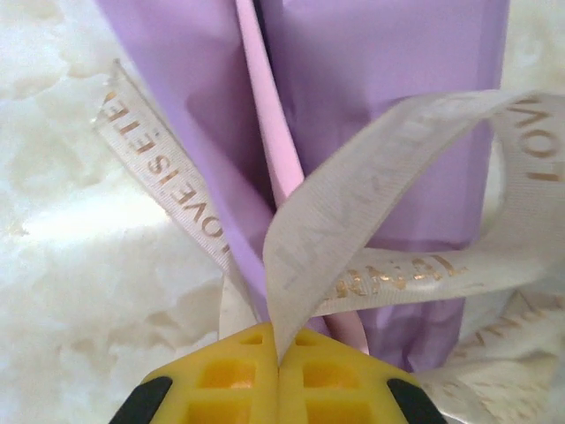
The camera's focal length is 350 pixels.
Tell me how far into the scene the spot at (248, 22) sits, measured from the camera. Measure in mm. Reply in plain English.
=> Depth: 98 mm.
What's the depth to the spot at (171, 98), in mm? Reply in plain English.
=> Depth: 99 mm.
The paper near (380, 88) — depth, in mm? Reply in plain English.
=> Roughly 104 mm.
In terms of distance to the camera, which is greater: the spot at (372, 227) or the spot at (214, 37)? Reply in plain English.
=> The spot at (214, 37) is further away.
